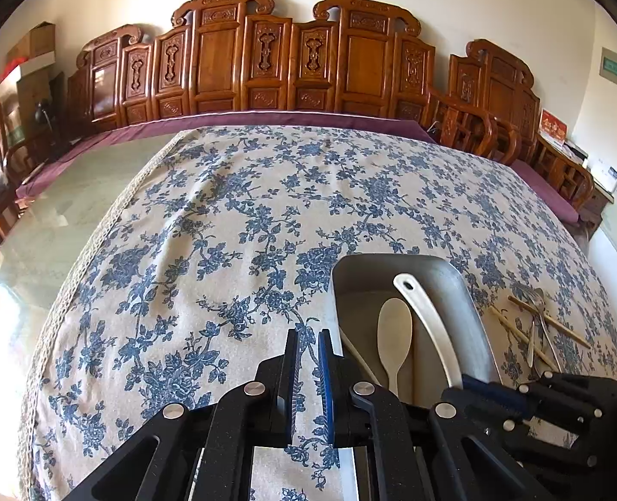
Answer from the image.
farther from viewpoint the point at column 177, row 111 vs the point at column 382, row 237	The point at column 177, row 111.
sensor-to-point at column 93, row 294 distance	22.0cm.
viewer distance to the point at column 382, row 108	110.3cm.
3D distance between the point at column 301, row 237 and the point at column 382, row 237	9.9cm.
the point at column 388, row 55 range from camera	95.6cm.
